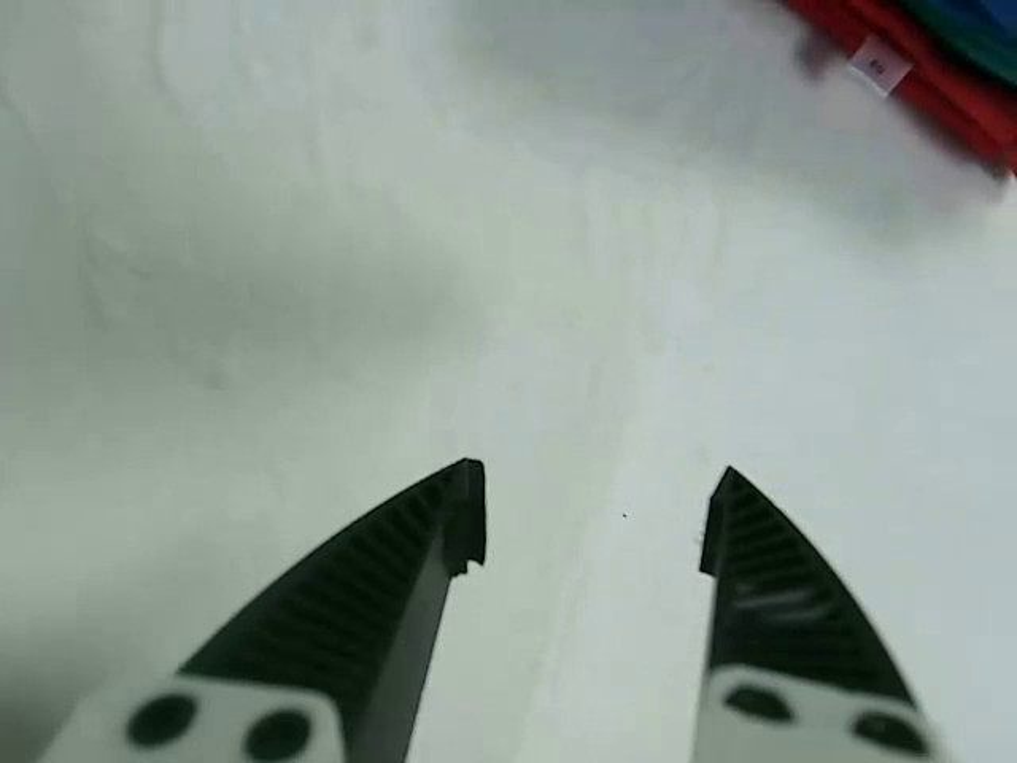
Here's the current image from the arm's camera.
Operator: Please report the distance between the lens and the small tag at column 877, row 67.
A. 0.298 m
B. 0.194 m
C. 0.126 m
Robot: B
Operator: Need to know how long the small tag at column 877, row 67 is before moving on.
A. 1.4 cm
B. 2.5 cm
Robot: A
